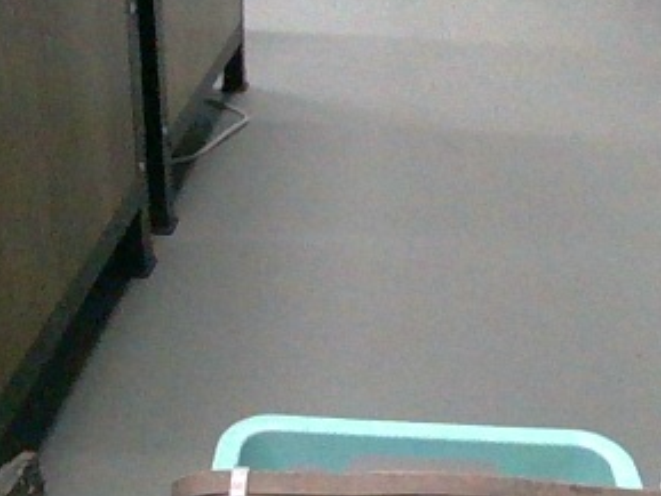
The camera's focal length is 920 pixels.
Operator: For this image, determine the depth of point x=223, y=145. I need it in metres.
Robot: Approximately 1.622m.
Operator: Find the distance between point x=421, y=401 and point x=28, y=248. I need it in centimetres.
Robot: Approximately 42.9cm.
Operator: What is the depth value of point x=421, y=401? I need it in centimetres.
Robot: Approximately 97.0cm.
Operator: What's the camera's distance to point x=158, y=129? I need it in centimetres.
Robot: Approximately 123.8cm.
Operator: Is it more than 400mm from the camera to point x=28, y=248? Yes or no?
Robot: Yes.
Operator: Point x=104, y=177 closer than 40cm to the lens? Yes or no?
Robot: No.
